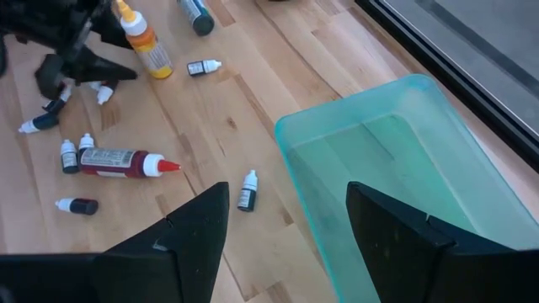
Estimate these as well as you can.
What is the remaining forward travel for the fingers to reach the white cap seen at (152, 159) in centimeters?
20.7cm
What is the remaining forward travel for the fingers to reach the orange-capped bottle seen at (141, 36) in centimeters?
27.3cm
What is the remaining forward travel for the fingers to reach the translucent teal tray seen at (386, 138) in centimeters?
23.8cm
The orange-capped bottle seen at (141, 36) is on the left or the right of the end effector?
left
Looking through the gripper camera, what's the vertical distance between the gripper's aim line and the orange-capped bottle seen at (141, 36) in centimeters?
7.0cm up
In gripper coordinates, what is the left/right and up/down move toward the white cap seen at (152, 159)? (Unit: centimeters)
15.0cm left and 6.9cm down
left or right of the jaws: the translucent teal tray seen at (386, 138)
right
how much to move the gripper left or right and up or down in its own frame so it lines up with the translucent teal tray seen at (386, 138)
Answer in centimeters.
13.9cm right and 5.2cm down
